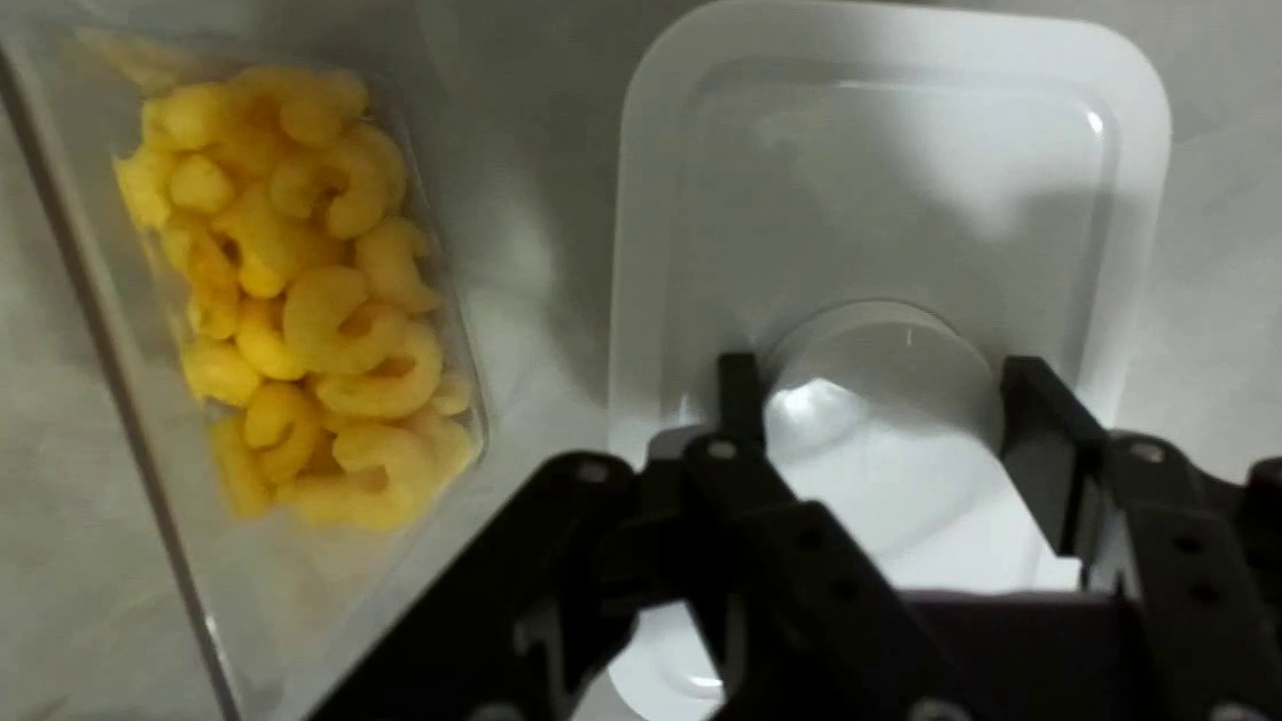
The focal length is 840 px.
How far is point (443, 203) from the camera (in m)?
0.289
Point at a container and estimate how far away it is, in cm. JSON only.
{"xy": [288, 585], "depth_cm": 32.6}
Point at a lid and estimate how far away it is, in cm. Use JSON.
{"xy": [894, 161], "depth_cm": 16.4}
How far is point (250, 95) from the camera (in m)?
0.262
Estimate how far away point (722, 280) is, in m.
0.168
